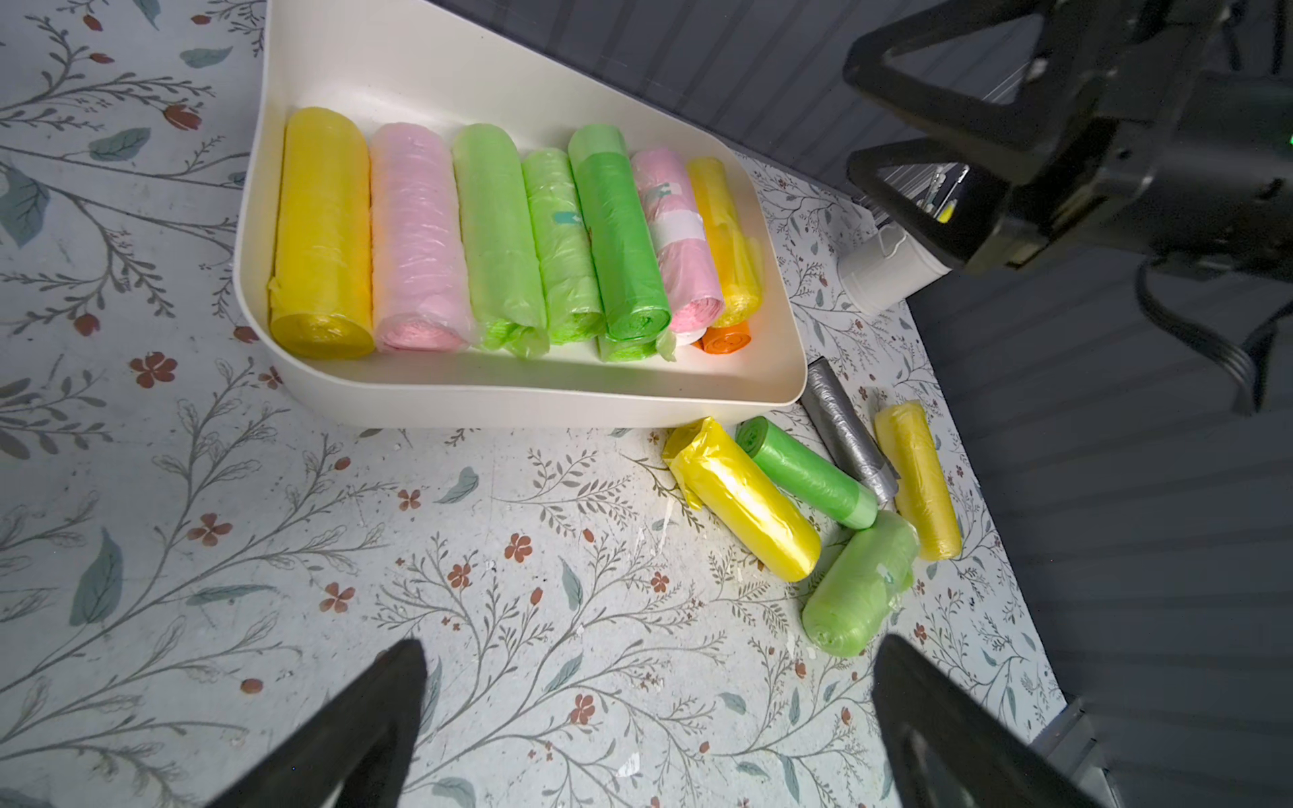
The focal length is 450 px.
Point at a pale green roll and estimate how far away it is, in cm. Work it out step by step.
Position in the image: (509, 307)
Edges: (481, 124), (515, 354)
Apparent span = √((515 − 481)² + (354 − 124)²) = 232 px
Actual span ≈ 14.9 cm
Depth = focal length × actual span ÷ apparent span = 450 × 14.9 ÷ 232 = 28.9 cm
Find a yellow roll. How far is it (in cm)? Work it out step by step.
Position in the image: (720, 478)
Edges: (722, 520), (768, 477)
Apparent span = √((768 − 722)² + (520 − 477)²) = 63 px
Actual span ≈ 4.6 cm
Depth = focal length × actual span ÷ apparent span = 450 × 4.6 ÷ 63 = 32.9 cm
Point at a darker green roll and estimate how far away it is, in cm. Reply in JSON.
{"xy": [801, 473], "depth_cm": 39.2}
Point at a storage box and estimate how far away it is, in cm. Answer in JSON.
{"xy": [379, 60], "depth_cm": 30.8}
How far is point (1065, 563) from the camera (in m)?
0.583
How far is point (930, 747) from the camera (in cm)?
7.7
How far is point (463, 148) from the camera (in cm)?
30.1
